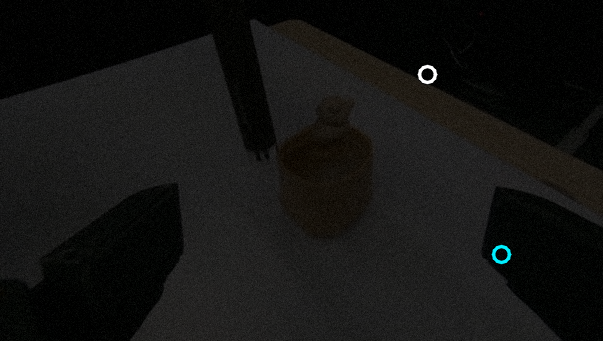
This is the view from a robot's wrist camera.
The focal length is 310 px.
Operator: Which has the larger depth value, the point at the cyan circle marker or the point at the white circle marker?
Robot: The point at the white circle marker.
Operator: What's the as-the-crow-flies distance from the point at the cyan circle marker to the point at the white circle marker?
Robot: 60.2 inches.
